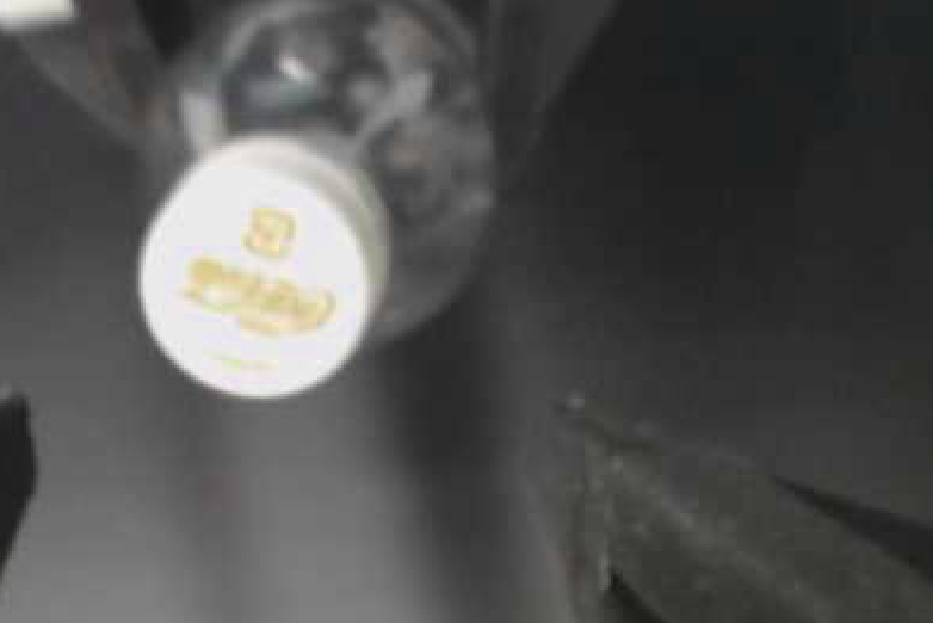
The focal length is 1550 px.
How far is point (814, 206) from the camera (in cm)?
38.7
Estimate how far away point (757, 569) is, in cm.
10.0
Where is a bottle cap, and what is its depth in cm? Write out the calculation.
Pixel: (261, 266)
Endpoints: (196, 381), (331, 161)
Size in the image = sqrt((331 - 196)**2 + (381 - 161)**2) = 258 px
True size ~ 3.6 cm
Depth = focal length * true size / size in the image = 1550 * 3.6 / 258 = 21.6 cm
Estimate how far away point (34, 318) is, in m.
0.42
